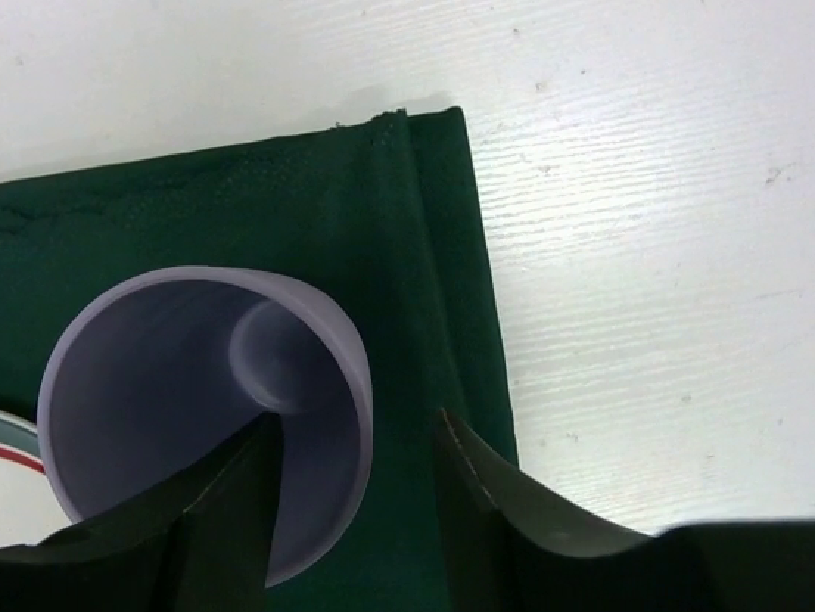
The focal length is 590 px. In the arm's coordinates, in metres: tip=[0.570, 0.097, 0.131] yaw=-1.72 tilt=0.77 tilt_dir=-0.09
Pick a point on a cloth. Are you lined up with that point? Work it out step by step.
Cloth: at (364, 213)
Spot straight below the gripper: (375, 369)
Error right in the image ~ -0.003 m
Error up in the image ~ 0.060 m
Image right, in the arm's axes = (cos(yaw), sin(yaw)) = (cos(-1.72), sin(-1.72)) = (-0.149, -0.989)
Image up, in the arm's axes = (-sin(yaw), cos(yaw)) = (0.989, -0.149)
Move = error right * image right + error up * image up = -0.003 * (-0.149, -0.989) + 0.060 * (0.989, -0.149) = (0.060, -0.006) m
Target = tip + move = (0.570, 0.097) + (0.060, -0.006) = (0.630, 0.091) m
Length of the move = sqrt(0.060**2 + (-0.006)**2) = 0.060 m
Lined up (within 0.02 m)? 0.060 >= 0.02, so no
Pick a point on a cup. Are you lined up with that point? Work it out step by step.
Cup: at (184, 353)
Spot straight below the gripper: (375, 369)
Error right in the image ~ -0.061 m
Error up in the image ~ 0.012 m
Image right, in the arm's axes = (cos(yaw), sin(yaw)) = (cos(-1.72), sin(-1.72)) = (-0.149, -0.989)
Image up, in the arm's axes = (-sin(yaw), cos(yaw)) = (0.989, -0.149)
Move = error right * image right + error up * image up = -0.061 * (-0.149, -0.989) + 0.012 * (0.989, -0.149) = (0.021, 0.059) m
Target = tip + move = (0.570, 0.097) + (0.021, 0.059) = (0.591, 0.156) m
Length of the move = sqrt(0.021**2 + 0.059**2) = 0.063 m
Lined up (within 0.02 m)? 0.063 >= 0.02, so no
